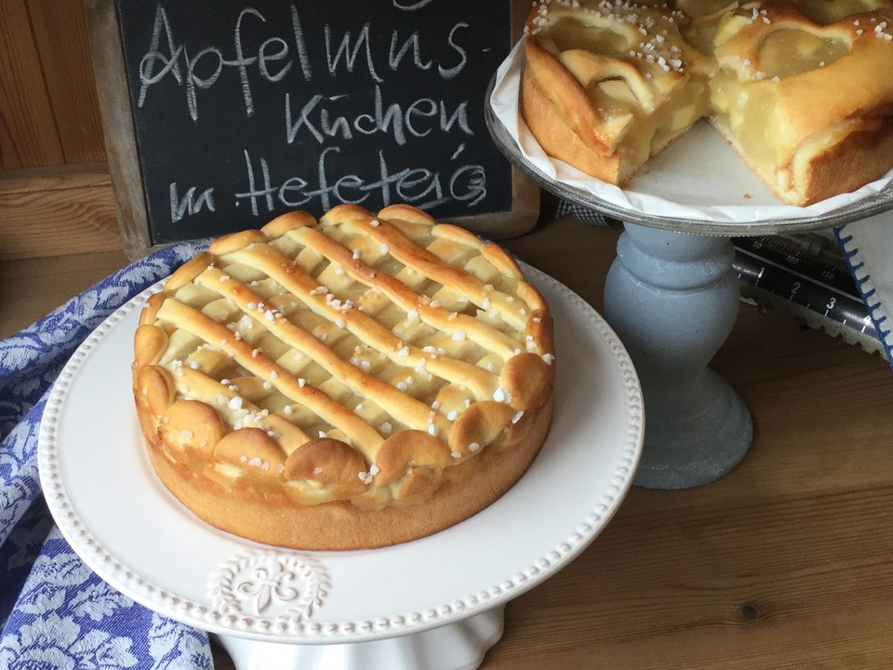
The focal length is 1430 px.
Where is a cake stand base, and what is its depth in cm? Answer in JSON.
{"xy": [679, 350], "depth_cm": 83.6}
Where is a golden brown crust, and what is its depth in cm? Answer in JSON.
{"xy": [342, 377], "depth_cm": 71.5}
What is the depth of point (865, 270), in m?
0.87
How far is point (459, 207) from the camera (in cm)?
97.4
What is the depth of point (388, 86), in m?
0.91
